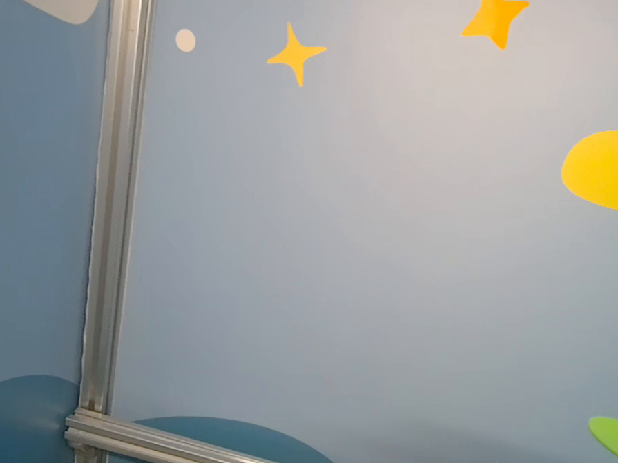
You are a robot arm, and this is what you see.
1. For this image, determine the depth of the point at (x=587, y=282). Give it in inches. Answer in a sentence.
Seen from the camera, the point at (x=587, y=282) lies at a depth of 21.2 inches.
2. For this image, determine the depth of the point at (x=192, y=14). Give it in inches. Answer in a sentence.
Seen from the camera, the point at (x=192, y=14) lies at a depth of 21.8 inches.
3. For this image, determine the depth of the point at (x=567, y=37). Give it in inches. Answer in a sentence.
Seen from the camera, the point at (x=567, y=37) lies at a depth of 20.3 inches.
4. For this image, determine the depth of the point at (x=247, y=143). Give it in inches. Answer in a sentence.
Seen from the camera, the point at (x=247, y=143) lies at a depth of 22.0 inches.
